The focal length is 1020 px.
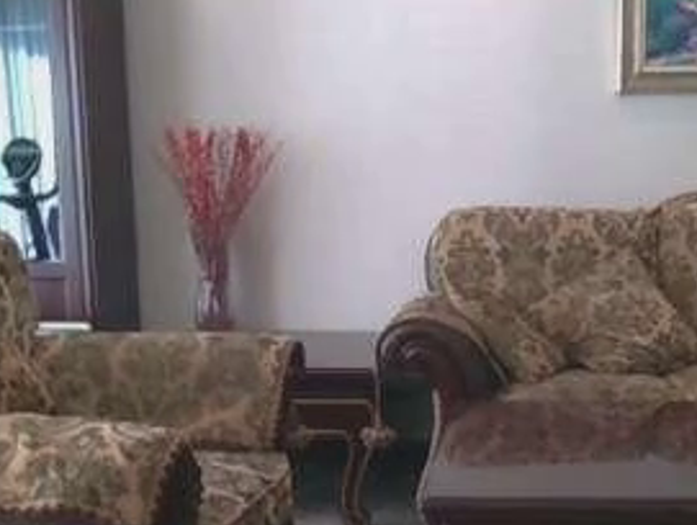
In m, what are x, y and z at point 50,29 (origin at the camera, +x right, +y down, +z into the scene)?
(-0.954, -0.743, 3.441)

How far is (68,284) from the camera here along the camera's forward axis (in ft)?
11.46

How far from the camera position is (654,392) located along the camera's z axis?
2.69 meters

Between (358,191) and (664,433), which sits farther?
(358,191)

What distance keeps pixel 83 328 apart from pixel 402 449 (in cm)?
114.5

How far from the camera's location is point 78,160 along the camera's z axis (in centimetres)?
345.4

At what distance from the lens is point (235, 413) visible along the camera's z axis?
227.8 cm

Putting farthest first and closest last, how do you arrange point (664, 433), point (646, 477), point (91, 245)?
point (91, 245) → point (664, 433) → point (646, 477)

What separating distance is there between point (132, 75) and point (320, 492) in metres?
1.66

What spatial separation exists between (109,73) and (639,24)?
1845 millimetres

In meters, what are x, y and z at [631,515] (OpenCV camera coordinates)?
(0.460, 0.412, 1.587)

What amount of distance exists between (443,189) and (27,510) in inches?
98.32

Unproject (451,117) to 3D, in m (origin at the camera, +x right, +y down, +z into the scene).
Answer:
(0.374, -0.512, 3.660)

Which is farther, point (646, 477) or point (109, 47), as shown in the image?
point (109, 47)

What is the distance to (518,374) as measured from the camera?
2.86 m

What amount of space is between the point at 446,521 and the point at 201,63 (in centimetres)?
251.0

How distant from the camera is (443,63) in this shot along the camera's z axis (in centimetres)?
365.3

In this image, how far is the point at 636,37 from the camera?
3534 millimetres

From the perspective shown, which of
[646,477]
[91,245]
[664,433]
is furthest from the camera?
[91,245]

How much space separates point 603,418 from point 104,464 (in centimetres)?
120.9

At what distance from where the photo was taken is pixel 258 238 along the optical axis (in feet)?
12.45

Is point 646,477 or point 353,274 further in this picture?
point 353,274

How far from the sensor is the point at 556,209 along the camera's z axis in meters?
3.39
